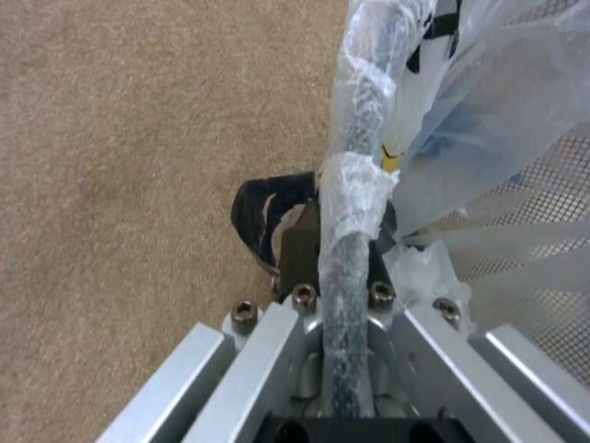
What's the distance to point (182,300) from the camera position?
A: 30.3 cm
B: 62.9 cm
A

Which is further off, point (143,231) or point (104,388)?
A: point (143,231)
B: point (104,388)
A

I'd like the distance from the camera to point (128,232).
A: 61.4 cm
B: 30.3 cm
B

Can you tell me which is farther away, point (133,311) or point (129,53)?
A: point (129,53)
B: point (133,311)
A

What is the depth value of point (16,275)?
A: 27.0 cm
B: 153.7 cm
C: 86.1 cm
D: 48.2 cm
A

